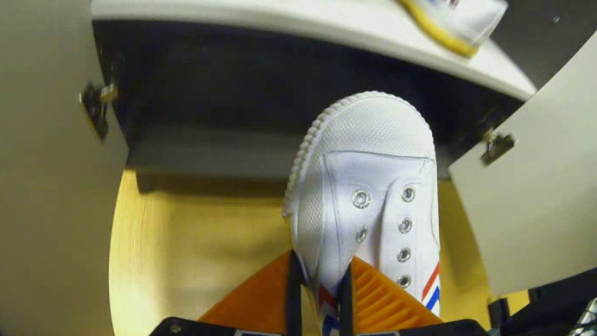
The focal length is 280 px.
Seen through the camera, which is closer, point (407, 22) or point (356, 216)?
point (356, 216)

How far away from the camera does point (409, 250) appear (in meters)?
0.138

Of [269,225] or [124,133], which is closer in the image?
[124,133]

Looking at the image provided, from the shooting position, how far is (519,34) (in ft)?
0.864

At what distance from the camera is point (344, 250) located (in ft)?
0.425

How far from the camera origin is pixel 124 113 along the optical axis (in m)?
0.243

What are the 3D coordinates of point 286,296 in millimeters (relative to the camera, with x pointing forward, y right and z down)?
(104, -6, 61)

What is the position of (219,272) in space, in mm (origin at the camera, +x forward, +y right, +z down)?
(355, -112, 168)

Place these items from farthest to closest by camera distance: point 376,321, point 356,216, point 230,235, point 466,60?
point 230,235
point 466,60
point 356,216
point 376,321

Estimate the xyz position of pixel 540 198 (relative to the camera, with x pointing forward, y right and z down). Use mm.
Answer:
(233, 283, 50)

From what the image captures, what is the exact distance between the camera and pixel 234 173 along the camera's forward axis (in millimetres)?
302

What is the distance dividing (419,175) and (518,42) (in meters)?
0.358

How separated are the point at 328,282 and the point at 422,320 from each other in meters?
0.055

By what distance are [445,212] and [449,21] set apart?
0.422 m

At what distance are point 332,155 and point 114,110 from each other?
206 mm

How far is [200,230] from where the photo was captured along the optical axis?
1.247ft

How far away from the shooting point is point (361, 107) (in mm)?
130

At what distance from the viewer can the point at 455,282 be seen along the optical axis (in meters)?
0.406

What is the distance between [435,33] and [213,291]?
0.431 metres

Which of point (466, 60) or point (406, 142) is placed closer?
point (406, 142)

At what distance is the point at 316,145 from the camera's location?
129 millimetres

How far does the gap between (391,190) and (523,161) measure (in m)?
0.258

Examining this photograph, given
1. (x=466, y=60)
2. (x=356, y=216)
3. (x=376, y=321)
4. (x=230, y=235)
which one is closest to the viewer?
(x=376, y=321)
